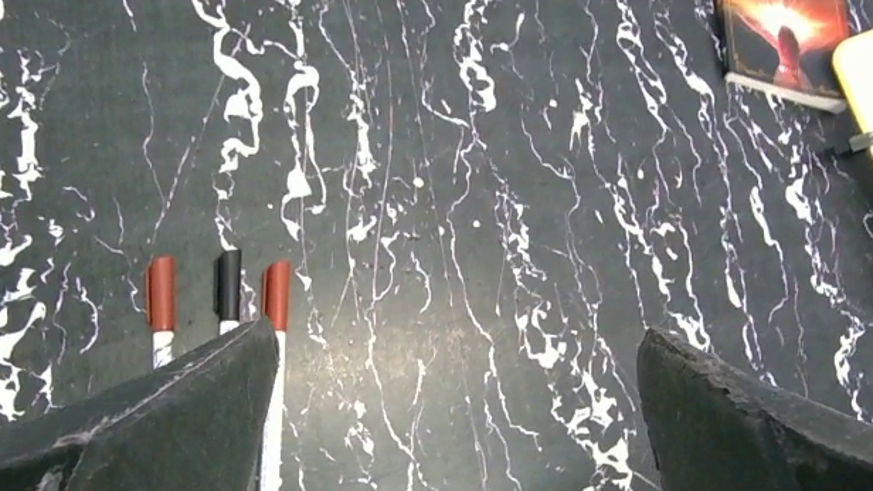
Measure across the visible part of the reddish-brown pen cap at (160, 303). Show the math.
True size: about 4.0 cm
Edge pixels: (160, 257), (160, 329)
Size in the image = 329 - 257 = 72 px
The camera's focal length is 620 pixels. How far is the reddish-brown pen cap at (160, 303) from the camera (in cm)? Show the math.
Distance from the camera = focal length * true size / size in the image = 620 * 4.0 / 72 = 34.4 cm
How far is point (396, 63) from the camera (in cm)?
43.4
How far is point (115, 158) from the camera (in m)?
0.349
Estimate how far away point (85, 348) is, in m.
0.320
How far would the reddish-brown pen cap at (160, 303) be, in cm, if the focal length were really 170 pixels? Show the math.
Distance from the camera = focal length * true size / size in the image = 170 * 4.0 / 72 = 9.4 cm
